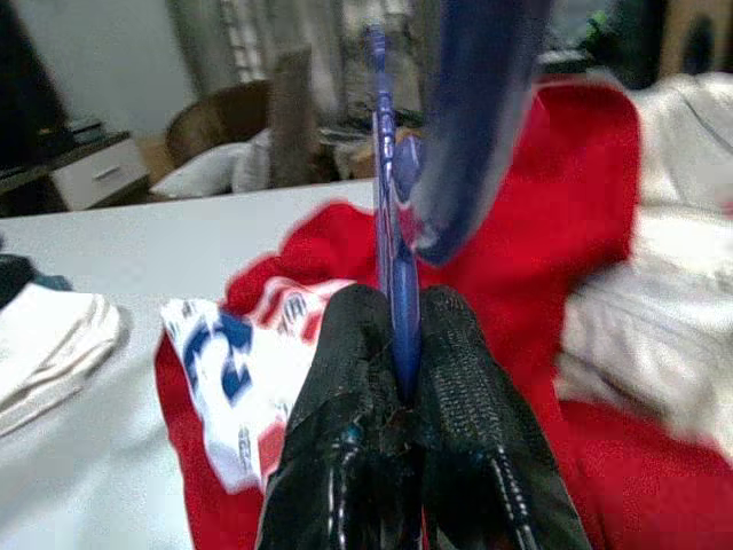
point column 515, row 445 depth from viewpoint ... 2.3 inches
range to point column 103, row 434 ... 12.9 inches
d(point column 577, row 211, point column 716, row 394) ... 3.8 inches
